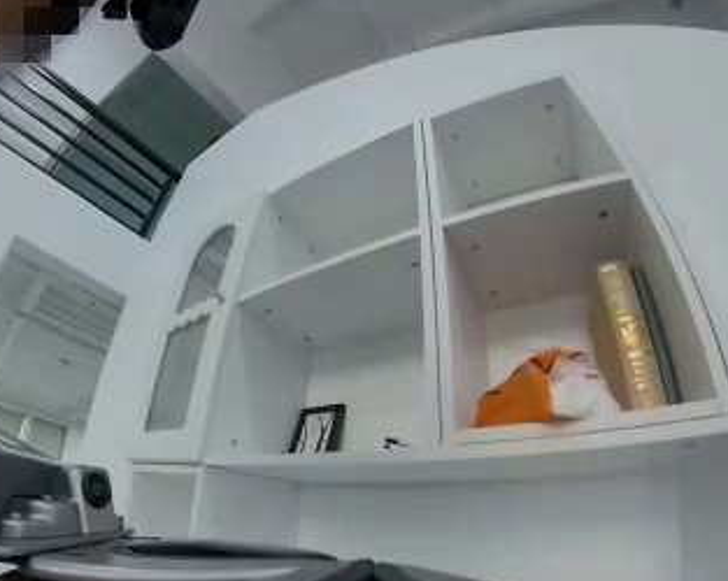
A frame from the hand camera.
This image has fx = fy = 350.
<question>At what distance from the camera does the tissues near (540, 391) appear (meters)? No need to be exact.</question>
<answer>approximately 0.29 meters</answer>
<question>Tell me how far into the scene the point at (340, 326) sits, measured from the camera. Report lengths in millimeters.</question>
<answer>approximately 729 millimeters</answer>
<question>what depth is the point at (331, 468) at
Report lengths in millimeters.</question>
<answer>approximately 406 millimeters</answer>
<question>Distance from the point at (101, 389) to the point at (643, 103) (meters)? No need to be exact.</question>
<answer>approximately 2.41 meters</answer>
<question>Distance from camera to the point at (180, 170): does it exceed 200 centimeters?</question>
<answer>yes</answer>
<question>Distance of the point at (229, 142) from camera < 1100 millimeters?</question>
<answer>no</answer>
